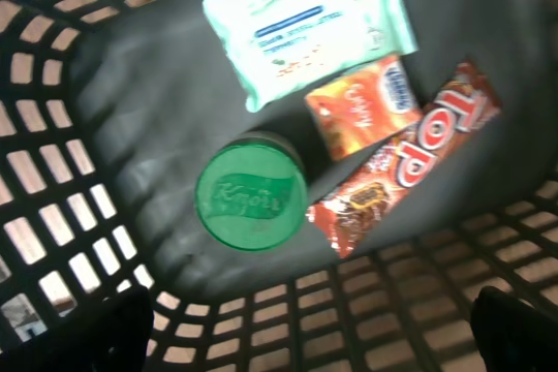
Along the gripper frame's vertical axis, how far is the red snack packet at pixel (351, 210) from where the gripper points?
You'd move 0.065 metres down.
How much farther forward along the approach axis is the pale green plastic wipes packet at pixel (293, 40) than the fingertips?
That'd be 0.180 metres.
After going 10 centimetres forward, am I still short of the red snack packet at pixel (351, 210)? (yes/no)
Yes.
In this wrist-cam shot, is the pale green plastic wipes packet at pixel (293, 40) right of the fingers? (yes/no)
No.
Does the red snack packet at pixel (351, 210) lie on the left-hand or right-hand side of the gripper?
My answer: right.
